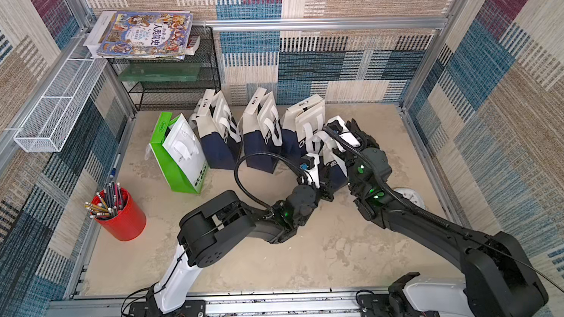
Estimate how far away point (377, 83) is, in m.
1.198
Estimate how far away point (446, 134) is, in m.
1.019
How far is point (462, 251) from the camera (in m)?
0.457
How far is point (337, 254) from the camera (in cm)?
84.9
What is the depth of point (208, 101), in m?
0.862
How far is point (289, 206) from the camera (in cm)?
70.0
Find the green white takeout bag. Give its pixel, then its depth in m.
(177, 150), 0.808 m
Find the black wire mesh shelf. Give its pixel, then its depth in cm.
(149, 84), 115.9 cm
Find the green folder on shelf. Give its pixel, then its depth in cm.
(148, 72), 100.0 cm
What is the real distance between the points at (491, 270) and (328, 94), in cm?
90.0
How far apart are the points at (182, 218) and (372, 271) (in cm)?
59.1
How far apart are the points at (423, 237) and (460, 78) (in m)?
0.654
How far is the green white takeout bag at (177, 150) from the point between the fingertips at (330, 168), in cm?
45.4
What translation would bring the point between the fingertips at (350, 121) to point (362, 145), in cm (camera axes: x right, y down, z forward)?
0.2, 6.5, -8.2
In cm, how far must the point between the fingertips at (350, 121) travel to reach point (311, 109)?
11.6
